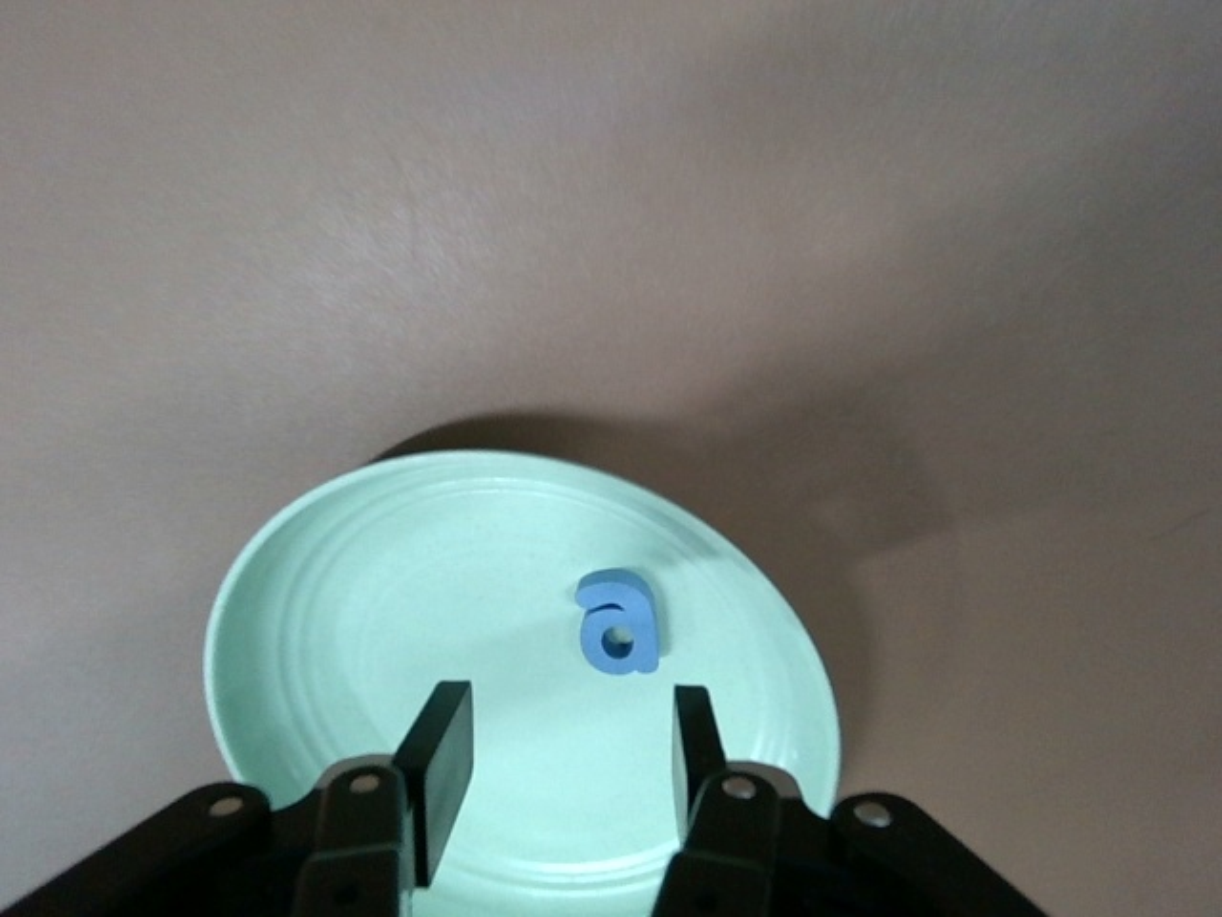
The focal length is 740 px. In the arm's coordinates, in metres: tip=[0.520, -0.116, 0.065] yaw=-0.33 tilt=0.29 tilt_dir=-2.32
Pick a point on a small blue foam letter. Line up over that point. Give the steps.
Small blue foam letter: at (617, 600)
Going straight down, the gripper lands at: (606, 601)
Error right in the image ≈ 0.003 m
Error up in the image ≈ 0.001 m
Image right, in the arm's axes = (cos(yaw), sin(yaw)) = (cos(-0.33), sin(-0.33)) = (0.946, -0.324)
Image up, in the arm's axes = (-sin(yaw), cos(yaw)) = (0.324, 0.946)
Move = error right × image right + error up × image up = 0.003 × (0.946, -0.324) + 0.001 × (0.324, 0.946) = (0.003, 0.000) m
Target = tip + move = (0.520, -0.116) + (0.003, 0.000) = (0.523, -0.116) m
Length of the move = √(0.003² + 0.000²) = 0.003 m
Lined up to begin with (within 0.02 m)? 0.003 < 0.02, so yes
